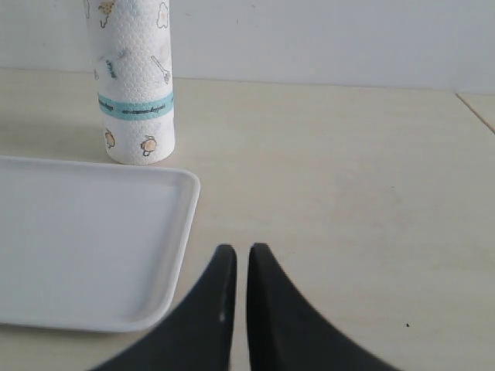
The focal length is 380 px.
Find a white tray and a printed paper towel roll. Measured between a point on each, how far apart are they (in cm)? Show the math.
White tray: at (95, 233), depth ≈ 35.5 cm
Printed paper towel roll: at (129, 30), depth ≈ 36.4 cm
Offset in the image plane ≈ 19.4 cm
Depth offset = 36.4 - 35.5 = 0.9 cm
Total distance = √(offset in the image plane² + depth offset²) = √(19.4² + 0.9²) = 19.4 cm
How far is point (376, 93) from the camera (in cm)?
65.0
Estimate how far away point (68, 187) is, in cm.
40.7
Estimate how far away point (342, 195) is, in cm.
41.7
